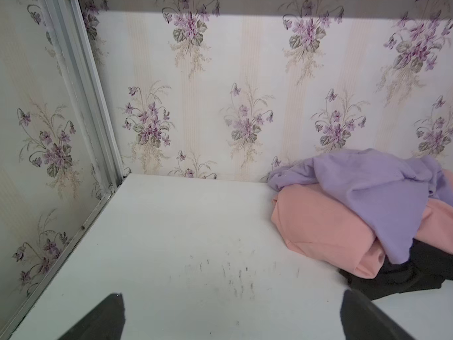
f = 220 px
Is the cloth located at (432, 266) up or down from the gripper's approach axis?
To aim directly at the cloth located at (432, 266), the end effector must shift, in its own frame, down.

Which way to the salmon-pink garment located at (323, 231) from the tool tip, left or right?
Right, as far as I can tell.

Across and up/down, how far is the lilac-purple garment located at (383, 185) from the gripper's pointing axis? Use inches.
It's 9.6 inches to the right and 3.4 inches down.

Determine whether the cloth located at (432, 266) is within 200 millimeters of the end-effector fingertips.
no

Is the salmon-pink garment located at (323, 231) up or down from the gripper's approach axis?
To aim directly at the salmon-pink garment located at (323, 231), the end effector must shift, in its own frame, down.

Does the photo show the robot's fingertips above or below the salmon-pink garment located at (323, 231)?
The robot's fingertips appear below the salmon-pink garment located at (323, 231) in the photo.

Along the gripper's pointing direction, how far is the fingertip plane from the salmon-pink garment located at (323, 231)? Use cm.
20.3 centimeters forward.

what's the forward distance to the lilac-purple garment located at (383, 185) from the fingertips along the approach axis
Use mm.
252 millimeters or so.

